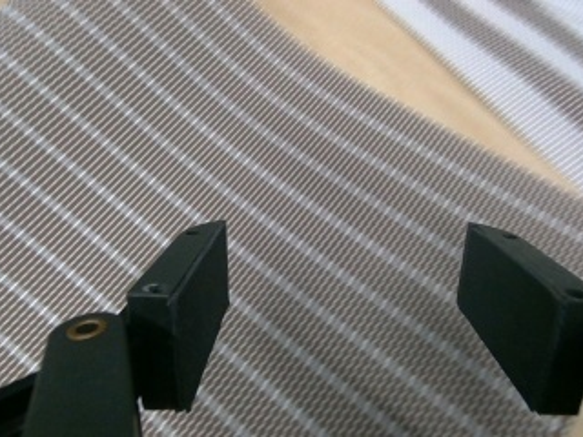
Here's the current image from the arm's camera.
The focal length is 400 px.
Question: The long brown-and-white striped cloth at [194, 137] is less than 0.11 m from camera, true?
Answer: No.

Question: Pixel [297, 91] is less than 0.3 m from camera, true?
Answer: Yes.

Question: Pixel [141, 308] is less than 0.04 m from camera, true?
Answer: No.

Question: Pixel [414, 95] is less than 0.086 m from camera, true?
Answer: No.

Question: Pixel [31, 152] is less than 0.3 m from camera, true?
Answer: Yes.

Question: Pixel [263, 303] is less than 0.09 m from camera, true?
Answer: No.

Question: Checking: how far is pixel [139, 299] from my camera right now, in meters? Digits only.
Answer: 0.065

